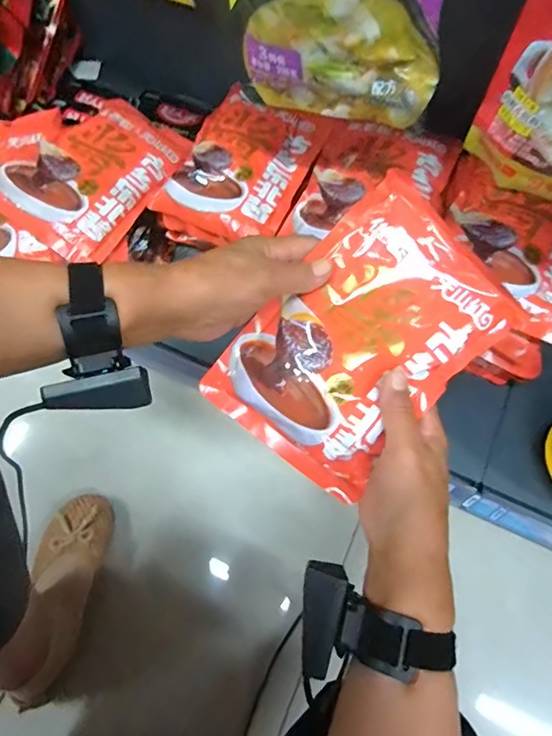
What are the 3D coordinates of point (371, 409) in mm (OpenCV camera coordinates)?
(75, 32, 361)

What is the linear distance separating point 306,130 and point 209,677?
0.72m

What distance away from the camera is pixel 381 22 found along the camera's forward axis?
367 mm

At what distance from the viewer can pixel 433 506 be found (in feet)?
1.02

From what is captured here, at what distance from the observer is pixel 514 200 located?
50.2 centimetres

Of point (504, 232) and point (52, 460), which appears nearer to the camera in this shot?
point (504, 232)

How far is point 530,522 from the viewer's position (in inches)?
20.91

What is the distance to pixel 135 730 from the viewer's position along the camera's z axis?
58.2 cm

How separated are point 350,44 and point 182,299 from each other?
0.26 m

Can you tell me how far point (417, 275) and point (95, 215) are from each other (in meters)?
0.38

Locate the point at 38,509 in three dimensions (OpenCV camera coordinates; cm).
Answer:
(-33.2, 19.9, 64.9)

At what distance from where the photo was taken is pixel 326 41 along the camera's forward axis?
38.4cm

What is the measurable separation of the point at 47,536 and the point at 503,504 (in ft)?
1.92

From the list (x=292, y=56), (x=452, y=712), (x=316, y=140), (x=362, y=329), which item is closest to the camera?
(x=452, y=712)

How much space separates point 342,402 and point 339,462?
0.165ft

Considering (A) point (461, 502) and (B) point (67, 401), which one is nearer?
(B) point (67, 401)

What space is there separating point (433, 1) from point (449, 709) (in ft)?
1.54

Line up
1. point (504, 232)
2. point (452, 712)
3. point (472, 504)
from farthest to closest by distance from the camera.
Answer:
point (472, 504) > point (504, 232) > point (452, 712)

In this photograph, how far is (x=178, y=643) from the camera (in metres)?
0.63

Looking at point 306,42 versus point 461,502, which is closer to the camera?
point 306,42

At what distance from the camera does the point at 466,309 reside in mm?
354

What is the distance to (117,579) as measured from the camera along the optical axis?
25.88 inches

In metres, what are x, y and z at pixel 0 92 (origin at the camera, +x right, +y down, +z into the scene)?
(-0.380, -0.379, 0.640)
